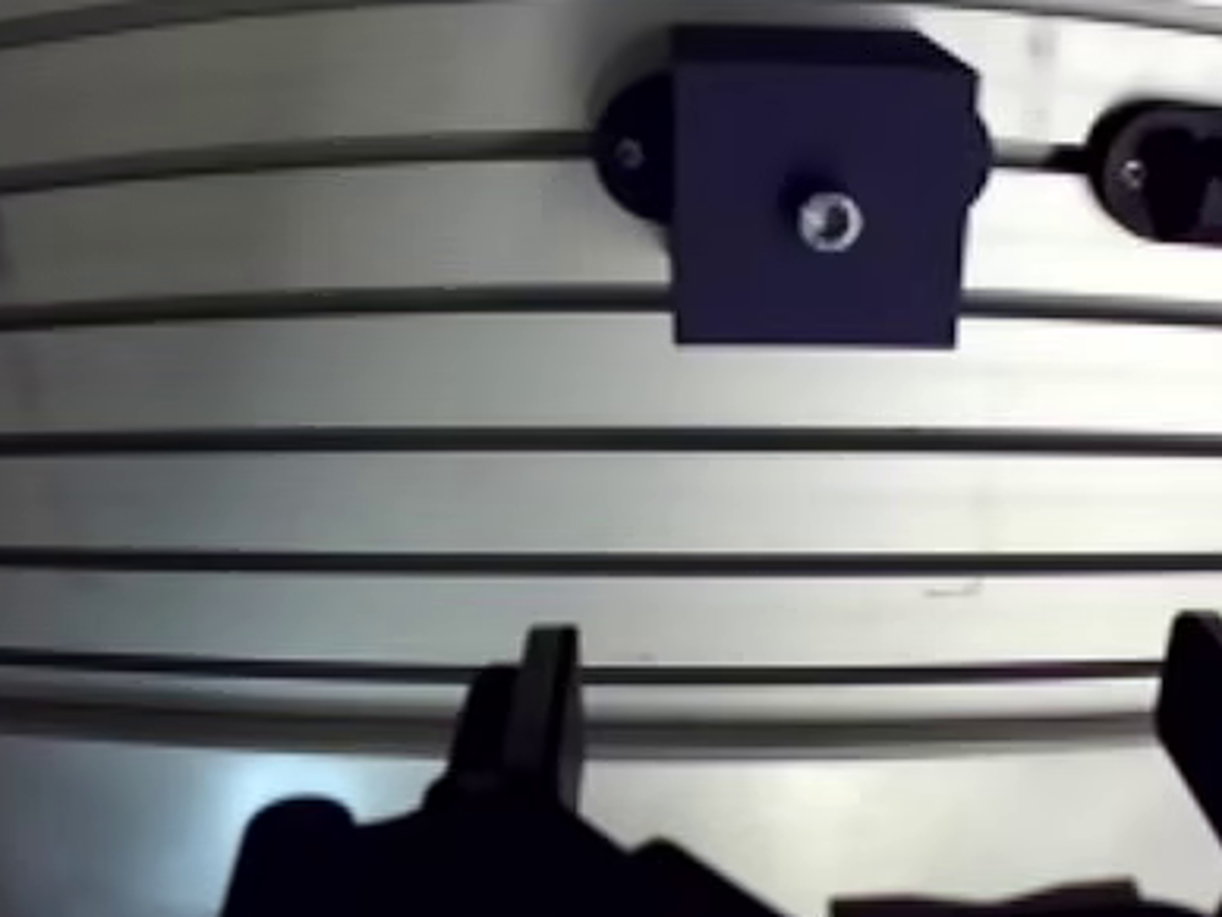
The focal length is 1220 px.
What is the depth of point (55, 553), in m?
0.433
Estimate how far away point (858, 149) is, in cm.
28.4
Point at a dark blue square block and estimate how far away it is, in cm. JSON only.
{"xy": [829, 143], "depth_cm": 28.3}
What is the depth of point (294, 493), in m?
0.413
